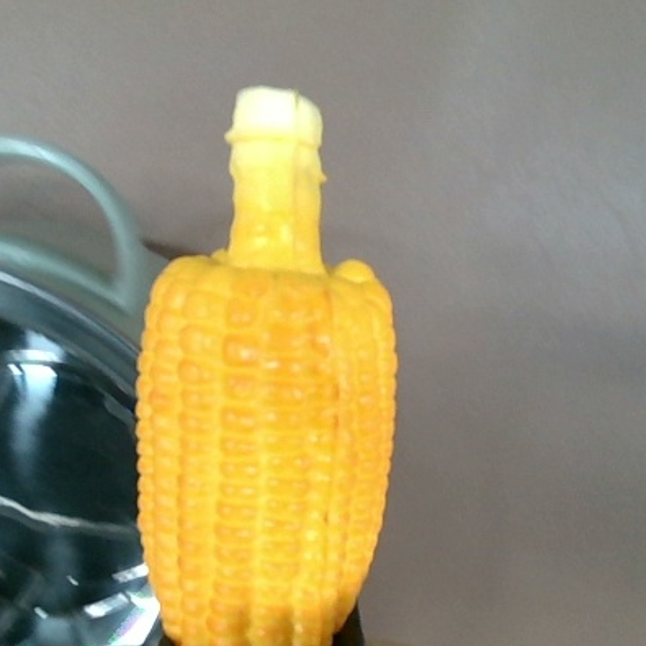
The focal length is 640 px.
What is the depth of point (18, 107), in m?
0.294
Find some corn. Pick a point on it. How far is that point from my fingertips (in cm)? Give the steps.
Where the fingertips would meet: at (263, 609), depth ≈ 16.4 cm
Corn: at (269, 475), depth ≈ 10.6 cm
Ahead = object depth - fingertip depth = 10.6 - 16.4 = -5.8 cm
Right of the fingertips ≈ 0.5 cm
Down from the fingertips ≈ -4.4 cm
Total distance = √(ahead² + right² + down²) = √((-5.8)² + 0.5² + (-4.4)²) = 7.3 cm
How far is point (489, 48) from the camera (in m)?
0.278
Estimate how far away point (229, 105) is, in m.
0.290
